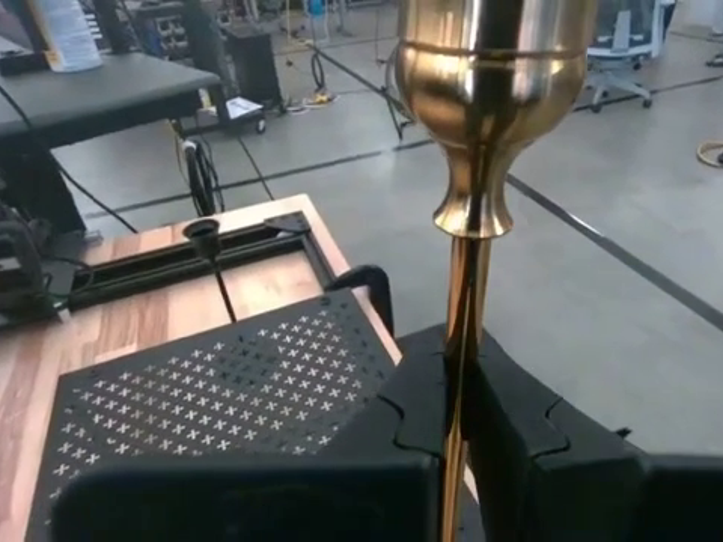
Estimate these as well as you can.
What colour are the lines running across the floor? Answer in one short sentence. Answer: The lines on the floor are black.
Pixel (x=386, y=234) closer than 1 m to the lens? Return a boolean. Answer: False
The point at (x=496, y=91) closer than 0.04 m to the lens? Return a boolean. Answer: False
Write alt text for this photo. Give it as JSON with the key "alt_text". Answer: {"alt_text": "A shiny gold-coloured metal object with a narrow stem held upright by a black gripper, with a wooden tabletop and a black panel of small cross-shaped marks behind it in a workshop."}
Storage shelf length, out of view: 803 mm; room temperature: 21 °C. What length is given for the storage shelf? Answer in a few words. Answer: 803 mm
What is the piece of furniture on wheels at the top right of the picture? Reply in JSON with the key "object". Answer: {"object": "office chair"}
